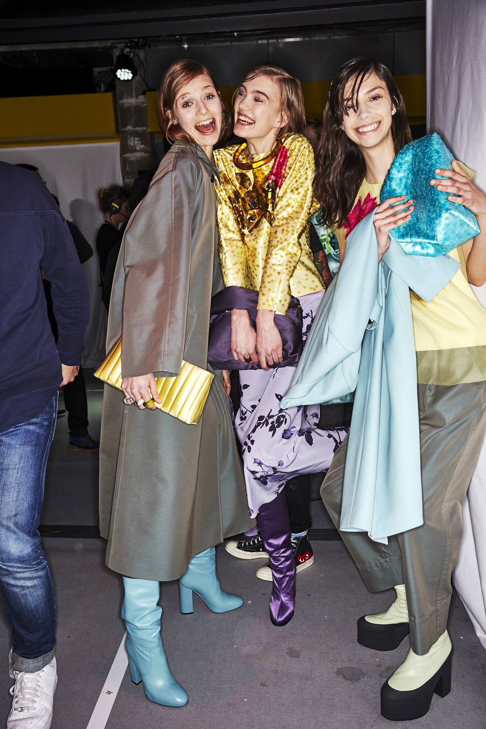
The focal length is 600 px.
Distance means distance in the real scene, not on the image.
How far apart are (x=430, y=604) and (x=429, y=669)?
0.22 m

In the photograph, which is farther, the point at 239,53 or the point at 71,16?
the point at 239,53

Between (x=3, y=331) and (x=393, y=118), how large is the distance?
1200 mm

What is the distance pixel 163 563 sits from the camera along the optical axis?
1648 mm

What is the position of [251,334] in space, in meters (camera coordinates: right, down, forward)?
(0.03, -0.09, 1.81)

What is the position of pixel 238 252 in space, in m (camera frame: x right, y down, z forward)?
(-0.01, -0.34, 1.81)

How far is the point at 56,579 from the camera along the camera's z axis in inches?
96.3

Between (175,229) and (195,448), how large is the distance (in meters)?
0.60

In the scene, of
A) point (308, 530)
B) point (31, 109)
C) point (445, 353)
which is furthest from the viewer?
point (31, 109)

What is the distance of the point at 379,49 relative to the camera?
680 centimetres

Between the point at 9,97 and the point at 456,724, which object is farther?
the point at 9,97

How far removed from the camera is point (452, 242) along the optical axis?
1429 millimetres

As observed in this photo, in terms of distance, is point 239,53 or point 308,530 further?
point 239,53

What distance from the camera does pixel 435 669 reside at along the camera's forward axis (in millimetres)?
1665

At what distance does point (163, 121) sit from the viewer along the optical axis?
1.78 m

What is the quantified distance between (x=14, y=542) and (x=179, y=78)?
4.42 ft

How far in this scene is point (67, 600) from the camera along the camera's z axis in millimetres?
2299

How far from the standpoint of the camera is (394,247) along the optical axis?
1.51m

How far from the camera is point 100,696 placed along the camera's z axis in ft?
5.81

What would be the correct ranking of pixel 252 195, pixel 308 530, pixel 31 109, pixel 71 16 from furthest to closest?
pixel 31 109 > pixel 308 530 > pixel 71 16 > pixel 252 195

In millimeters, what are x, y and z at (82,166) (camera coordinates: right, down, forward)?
(-1981, -2440, 7371)

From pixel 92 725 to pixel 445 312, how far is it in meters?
1.47

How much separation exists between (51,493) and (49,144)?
530cm
